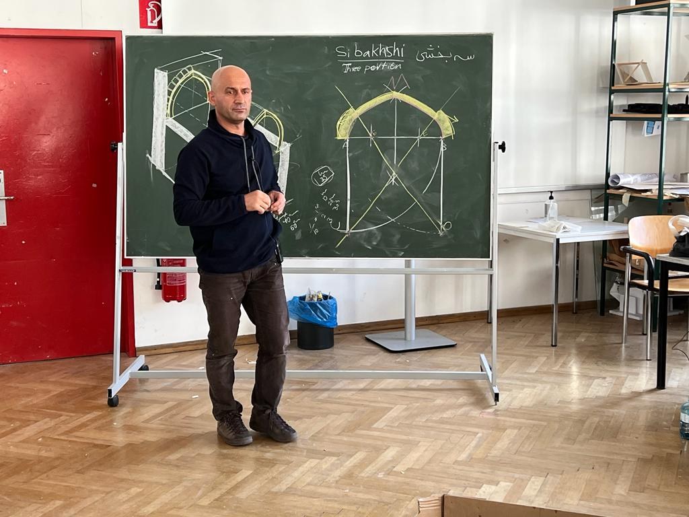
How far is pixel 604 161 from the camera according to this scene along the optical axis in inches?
257

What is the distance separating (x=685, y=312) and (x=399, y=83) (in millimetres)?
3358

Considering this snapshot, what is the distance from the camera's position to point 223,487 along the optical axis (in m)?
3.30

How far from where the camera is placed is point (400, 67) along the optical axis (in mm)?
4379

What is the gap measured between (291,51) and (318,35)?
0.56 ft

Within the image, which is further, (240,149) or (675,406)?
(675,406)

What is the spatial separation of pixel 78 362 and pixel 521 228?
311cm

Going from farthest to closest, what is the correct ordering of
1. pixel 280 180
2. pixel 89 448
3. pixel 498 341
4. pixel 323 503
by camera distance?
pixel 498 341 > pixel 280 180 > pixel 89 448 > pixel 323 503

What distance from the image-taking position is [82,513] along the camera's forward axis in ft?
10.1

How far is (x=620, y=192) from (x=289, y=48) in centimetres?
311

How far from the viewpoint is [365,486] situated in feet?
10.8

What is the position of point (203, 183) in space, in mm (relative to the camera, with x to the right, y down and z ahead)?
(-599, -319, 3482)

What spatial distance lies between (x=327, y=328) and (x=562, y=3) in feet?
10.1

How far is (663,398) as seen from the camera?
14.4 feet

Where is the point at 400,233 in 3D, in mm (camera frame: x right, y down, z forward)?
(301, -137, 4445)

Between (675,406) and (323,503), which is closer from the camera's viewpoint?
(323,503)

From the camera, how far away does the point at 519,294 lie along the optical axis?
6402 millimetres

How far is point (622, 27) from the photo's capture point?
639 cm

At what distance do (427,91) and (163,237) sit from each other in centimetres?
163

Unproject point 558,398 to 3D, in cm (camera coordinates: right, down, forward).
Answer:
(115, 75, 439)

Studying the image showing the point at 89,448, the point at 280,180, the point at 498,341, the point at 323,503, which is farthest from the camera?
the point at 498,341

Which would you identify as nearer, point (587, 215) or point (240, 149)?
point (240, 149)

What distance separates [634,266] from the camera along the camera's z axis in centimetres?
605
